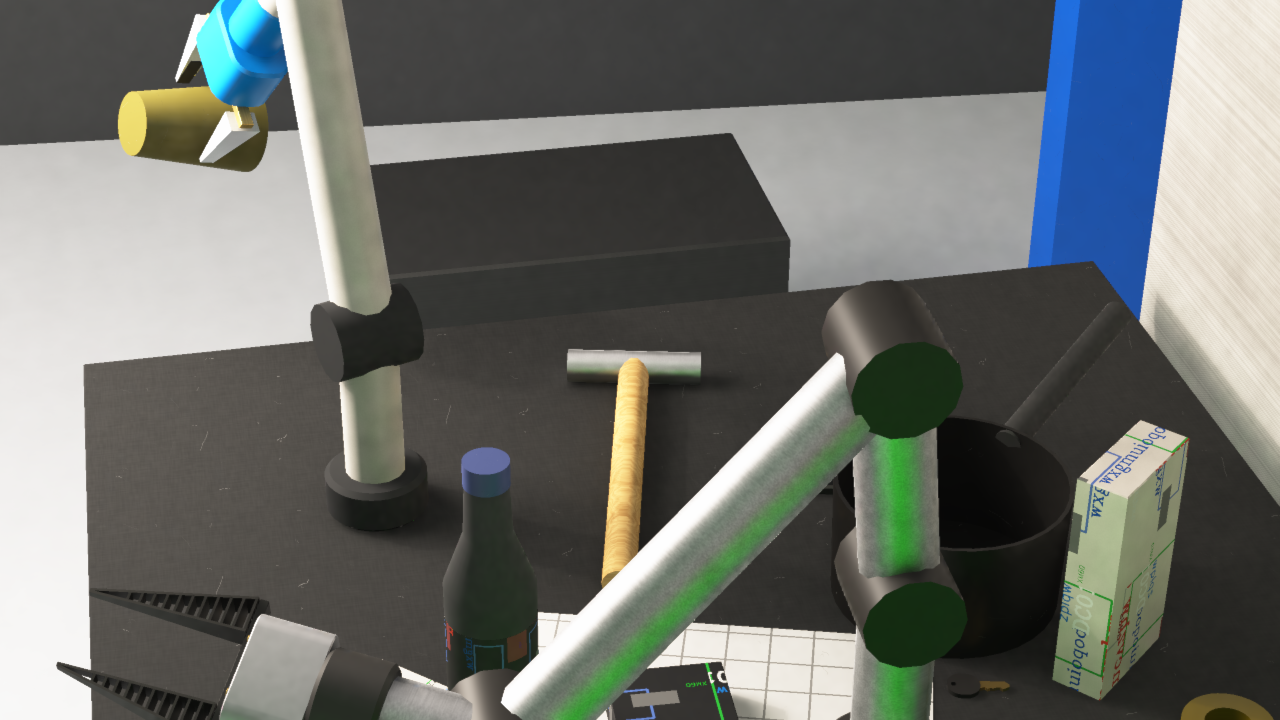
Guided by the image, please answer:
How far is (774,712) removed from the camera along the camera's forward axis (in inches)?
63.66

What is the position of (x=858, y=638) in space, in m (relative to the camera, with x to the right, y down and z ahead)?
(0.136, 0.174, 1.483)

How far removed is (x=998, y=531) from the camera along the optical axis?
70.42 inches

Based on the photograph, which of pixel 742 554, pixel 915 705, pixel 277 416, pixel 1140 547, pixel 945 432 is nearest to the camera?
pixel 742 554

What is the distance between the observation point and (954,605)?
1438 mm

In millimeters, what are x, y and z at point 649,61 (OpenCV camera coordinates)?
(16, -500, 3987)

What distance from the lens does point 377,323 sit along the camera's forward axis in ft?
5.63

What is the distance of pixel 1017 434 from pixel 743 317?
386 millimetres

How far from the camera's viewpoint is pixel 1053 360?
200.8 cm

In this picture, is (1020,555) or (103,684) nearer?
(103,684)

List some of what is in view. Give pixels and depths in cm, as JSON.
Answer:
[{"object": "key", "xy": [972, 686], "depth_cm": 163.7}, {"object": "hammer", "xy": [629, 433], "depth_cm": 186.3}]

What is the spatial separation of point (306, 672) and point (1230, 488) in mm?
822

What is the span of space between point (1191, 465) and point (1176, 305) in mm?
289

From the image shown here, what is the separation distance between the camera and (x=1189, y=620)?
5.600 feet

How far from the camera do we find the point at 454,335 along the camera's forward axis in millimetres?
2037

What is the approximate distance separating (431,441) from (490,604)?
0.43 m

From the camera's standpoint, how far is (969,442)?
5.788 feet
